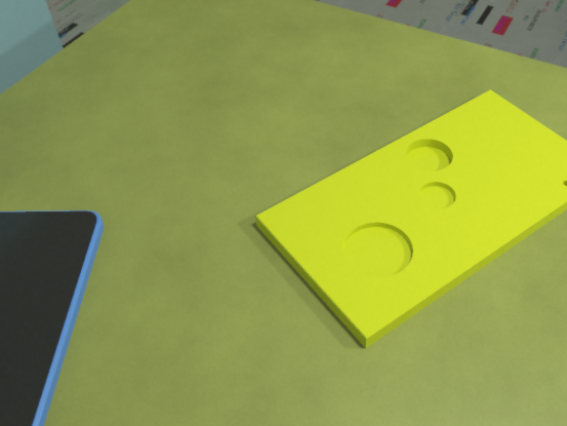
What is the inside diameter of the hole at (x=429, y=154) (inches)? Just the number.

1.1

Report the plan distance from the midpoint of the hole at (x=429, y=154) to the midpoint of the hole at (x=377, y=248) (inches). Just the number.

3.1

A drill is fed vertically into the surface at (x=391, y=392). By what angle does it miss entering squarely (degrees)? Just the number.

0

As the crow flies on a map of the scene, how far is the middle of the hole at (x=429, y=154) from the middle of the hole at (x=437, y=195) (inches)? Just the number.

1.3

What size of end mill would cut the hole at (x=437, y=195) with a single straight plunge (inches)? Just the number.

0.8

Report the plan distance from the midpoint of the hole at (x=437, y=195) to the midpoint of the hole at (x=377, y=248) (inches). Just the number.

2.0

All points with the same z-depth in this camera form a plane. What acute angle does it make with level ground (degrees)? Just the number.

42

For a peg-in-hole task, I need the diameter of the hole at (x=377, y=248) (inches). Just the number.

1.4

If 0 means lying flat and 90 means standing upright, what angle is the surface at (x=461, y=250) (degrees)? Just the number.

0

